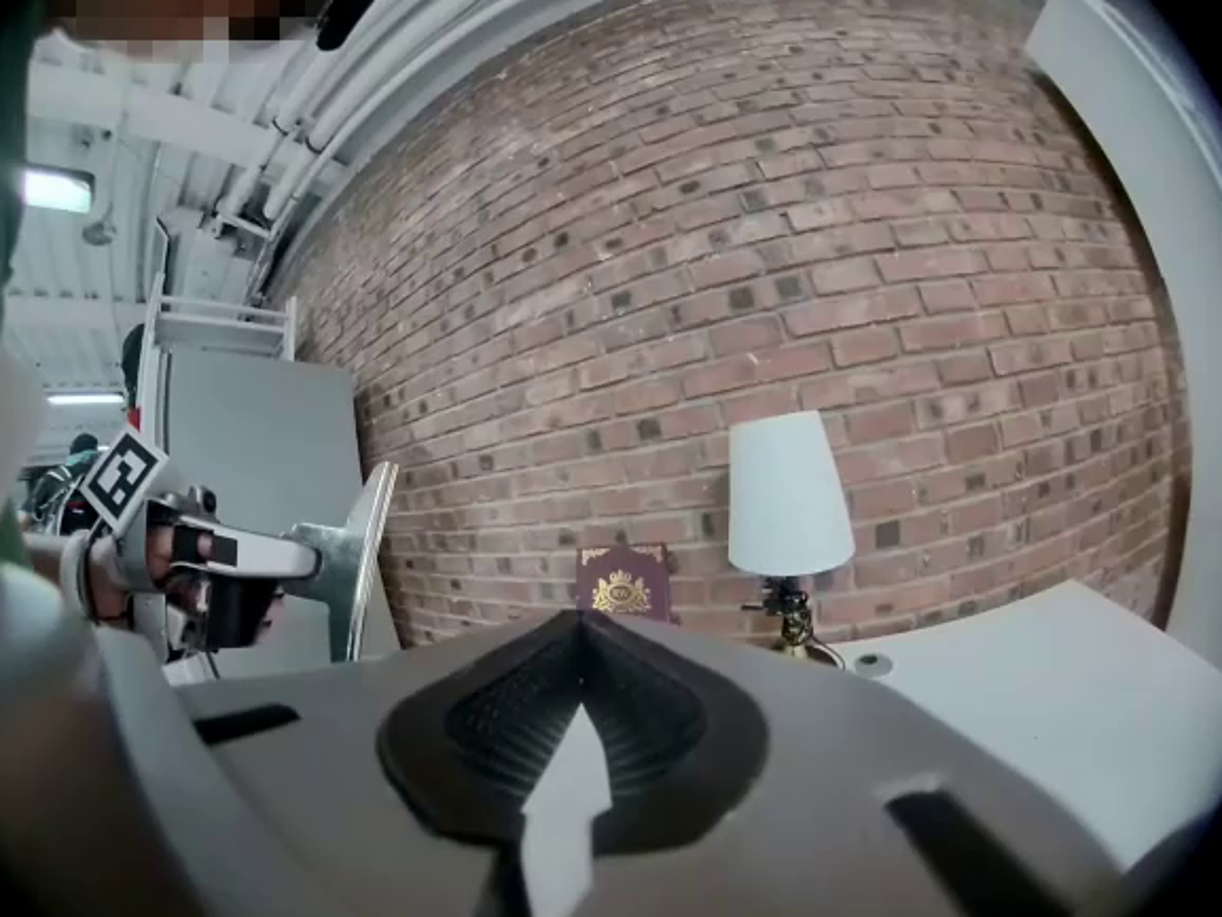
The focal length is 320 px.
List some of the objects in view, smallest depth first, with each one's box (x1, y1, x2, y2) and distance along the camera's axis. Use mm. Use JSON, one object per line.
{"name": "white table lamp", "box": [729, 411, 856, 665], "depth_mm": 309}
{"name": "maroon box", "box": [576, 544, 673, 623], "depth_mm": 504}

